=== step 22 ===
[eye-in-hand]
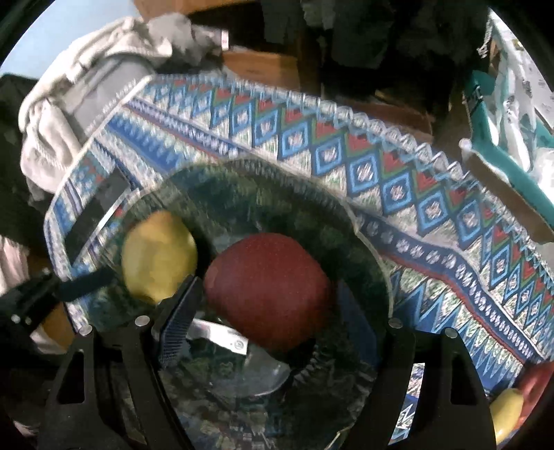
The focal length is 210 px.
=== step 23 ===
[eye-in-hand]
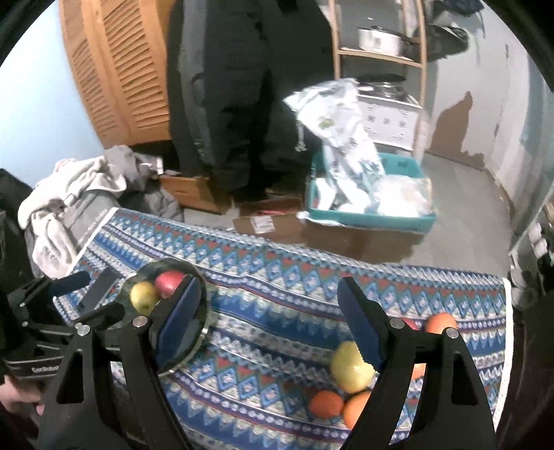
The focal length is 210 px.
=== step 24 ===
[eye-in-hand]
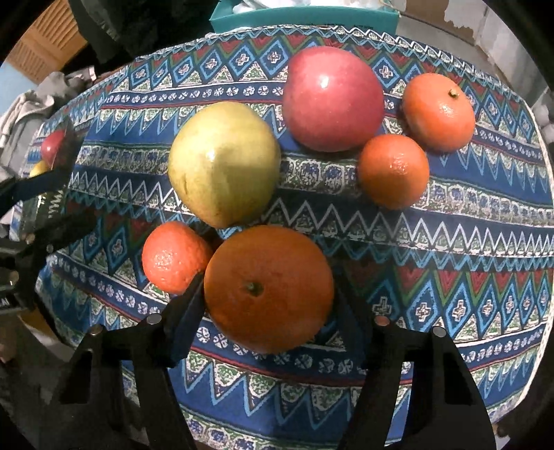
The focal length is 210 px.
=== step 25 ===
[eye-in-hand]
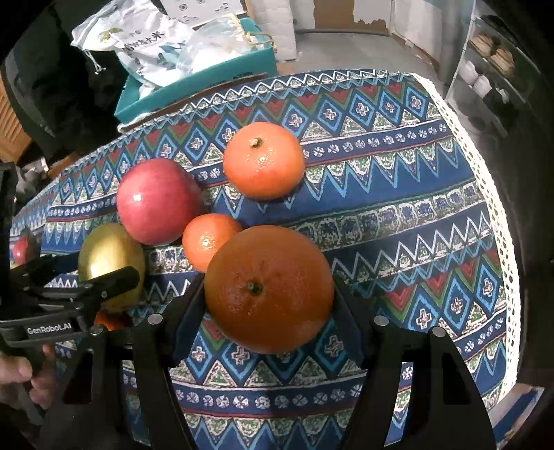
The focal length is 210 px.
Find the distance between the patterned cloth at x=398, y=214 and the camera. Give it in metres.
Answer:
0.154 m
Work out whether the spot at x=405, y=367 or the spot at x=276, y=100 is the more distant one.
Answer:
The spot at x=276, y=100
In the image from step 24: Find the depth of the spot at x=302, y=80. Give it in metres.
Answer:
0.093 m
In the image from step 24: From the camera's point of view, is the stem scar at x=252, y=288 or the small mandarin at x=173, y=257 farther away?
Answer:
The small mandarin
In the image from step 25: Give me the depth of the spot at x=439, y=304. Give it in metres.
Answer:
0.120 m
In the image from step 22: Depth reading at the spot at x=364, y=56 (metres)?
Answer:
0.266 m
